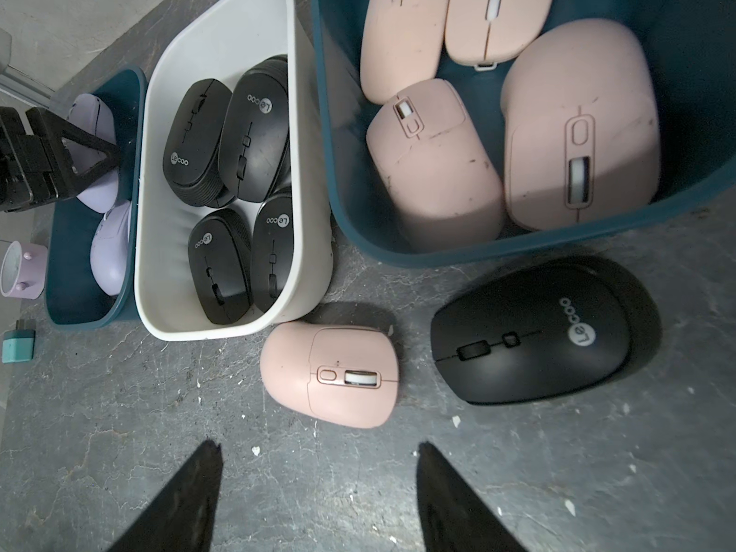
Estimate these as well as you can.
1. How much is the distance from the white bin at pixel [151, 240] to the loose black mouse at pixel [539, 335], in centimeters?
27.8 centimeters
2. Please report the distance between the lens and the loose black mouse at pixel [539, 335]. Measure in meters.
0.160 meters
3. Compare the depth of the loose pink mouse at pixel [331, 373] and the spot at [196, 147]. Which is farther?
the spot at [196, 147]
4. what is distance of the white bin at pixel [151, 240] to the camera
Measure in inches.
9.4 inches
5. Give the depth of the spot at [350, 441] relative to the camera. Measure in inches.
8.5 inches
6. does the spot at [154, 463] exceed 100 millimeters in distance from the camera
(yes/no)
yes
